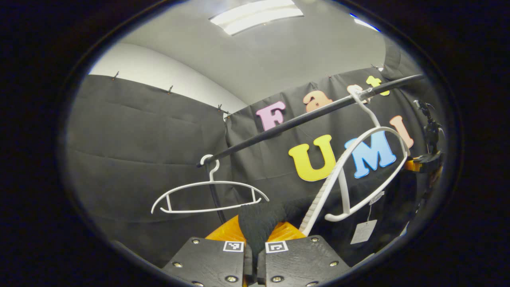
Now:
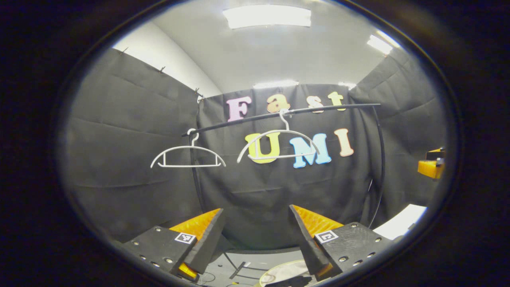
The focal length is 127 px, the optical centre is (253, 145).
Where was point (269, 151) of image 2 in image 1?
[322, 164]
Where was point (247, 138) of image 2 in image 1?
[291, 152]
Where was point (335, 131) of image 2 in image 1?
[391, 121]
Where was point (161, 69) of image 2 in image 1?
[170, 89]
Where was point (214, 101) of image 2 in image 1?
[243, 116]
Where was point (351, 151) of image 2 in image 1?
[411, 142]
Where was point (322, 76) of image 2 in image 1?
[344, 66]
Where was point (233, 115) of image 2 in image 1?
[268, 127]
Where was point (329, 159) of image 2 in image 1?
[393, 158]
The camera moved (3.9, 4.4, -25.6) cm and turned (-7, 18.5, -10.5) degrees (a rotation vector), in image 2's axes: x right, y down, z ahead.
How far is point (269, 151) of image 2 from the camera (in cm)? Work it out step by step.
Same point in image 1: (322, 164)
Lens distortion: too large to triangulate
Estimated depth ≈ 110.1 cm
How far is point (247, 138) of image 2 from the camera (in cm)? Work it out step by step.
Same point in image 1: (291, 152)
Lens distortion: small
With the camera's turn undone = (291, 152) rotated by (7, -18.5, 10.5) degrees = (249, 139)
Parallax in x = 249 - 247 = 2 px, too small to triangulate
Estimated depth ≈ 117.5 cm
